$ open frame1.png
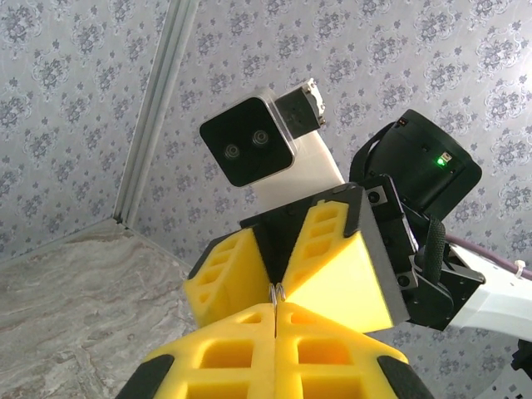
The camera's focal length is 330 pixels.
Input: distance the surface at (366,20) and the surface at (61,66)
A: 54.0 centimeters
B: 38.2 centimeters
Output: A
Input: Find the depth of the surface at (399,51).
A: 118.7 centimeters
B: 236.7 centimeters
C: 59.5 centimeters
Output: C
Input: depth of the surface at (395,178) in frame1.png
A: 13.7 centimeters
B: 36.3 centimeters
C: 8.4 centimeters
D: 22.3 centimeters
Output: D
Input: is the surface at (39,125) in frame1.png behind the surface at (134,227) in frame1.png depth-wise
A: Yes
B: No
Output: B
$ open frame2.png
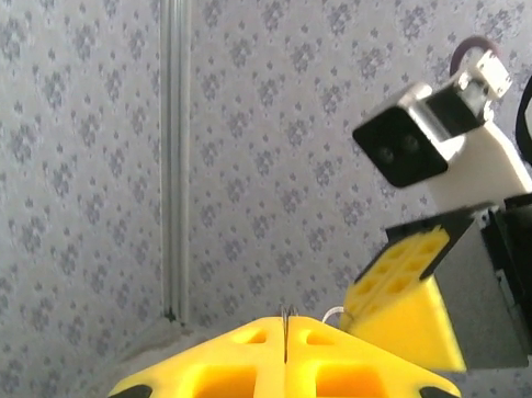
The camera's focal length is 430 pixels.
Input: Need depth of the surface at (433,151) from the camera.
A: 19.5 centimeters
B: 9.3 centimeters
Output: A
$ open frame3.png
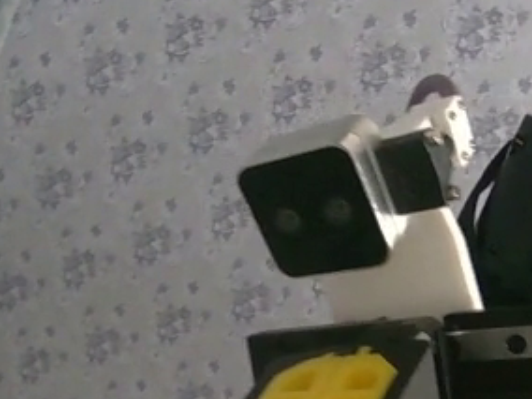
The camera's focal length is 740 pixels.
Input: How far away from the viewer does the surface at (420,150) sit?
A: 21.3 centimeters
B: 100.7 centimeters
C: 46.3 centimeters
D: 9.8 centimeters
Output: A
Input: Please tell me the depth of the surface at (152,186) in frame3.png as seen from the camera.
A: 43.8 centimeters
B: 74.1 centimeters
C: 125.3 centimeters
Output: B
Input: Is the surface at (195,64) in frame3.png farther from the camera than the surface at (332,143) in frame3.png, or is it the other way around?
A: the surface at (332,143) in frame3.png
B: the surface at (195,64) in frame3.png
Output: B
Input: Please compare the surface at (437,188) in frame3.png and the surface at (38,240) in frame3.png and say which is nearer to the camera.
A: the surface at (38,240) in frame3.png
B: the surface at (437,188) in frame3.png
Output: B
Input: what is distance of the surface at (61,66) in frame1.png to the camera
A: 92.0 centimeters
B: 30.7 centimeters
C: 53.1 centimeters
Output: C
